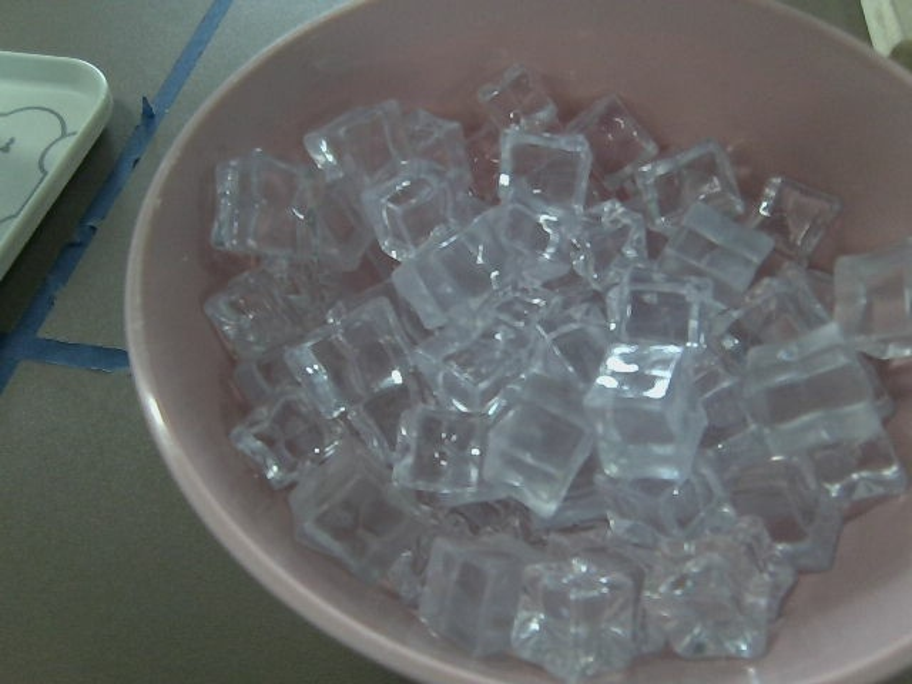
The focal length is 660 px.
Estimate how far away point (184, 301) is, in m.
0.16
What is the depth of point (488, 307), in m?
0.18
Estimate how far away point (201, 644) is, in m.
0.19
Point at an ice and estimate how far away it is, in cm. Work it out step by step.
Position in the image: (872, 281)
Opposite edges: (872, 251), (872, 355)
Size in pixels = 355 - 251 = 104 px
Physical size ≈ 2.7 cm
Depth = focal length * physical size / size in pixels = 660 * 2.7 / 104 = 17.1 cm
